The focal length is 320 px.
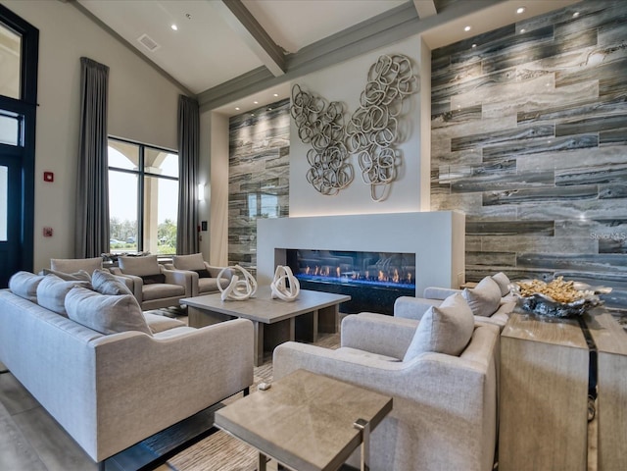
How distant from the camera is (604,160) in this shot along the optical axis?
3.57 m

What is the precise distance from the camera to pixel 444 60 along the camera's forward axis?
15.1ft

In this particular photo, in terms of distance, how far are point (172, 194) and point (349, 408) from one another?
22.0ft

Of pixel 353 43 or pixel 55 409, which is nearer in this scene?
pixel 55 409

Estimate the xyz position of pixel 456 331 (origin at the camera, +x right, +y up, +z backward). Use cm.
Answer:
(64, -43, -146)

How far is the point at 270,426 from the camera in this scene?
3.59 ft

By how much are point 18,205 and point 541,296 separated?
6.53 m

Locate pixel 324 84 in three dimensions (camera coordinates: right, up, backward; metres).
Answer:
(0.18, 2.45, -5.27)

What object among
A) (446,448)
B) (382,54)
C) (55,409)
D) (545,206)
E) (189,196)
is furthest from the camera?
(189,196)

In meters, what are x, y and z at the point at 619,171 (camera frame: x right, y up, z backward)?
(3.31, 0.69, -3.50)

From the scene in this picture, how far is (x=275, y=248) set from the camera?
18.9 ft

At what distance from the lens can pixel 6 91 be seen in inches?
186

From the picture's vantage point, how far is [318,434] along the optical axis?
41.7 inches

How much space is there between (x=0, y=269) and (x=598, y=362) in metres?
6.65

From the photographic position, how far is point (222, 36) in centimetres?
546

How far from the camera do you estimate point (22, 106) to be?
188 inches

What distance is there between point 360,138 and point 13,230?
537cm

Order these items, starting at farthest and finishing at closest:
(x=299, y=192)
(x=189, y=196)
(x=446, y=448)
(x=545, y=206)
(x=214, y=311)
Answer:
(x=189, y=196) > (x=299, y=192) > (x=545, y=206) > (x=214, y=311) > (x=446, y=448)

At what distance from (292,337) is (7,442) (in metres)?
2.03

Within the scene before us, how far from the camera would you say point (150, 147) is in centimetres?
651

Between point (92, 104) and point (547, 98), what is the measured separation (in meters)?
6.73

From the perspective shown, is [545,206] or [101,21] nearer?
[545,206]

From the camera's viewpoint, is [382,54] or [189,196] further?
[189,196]
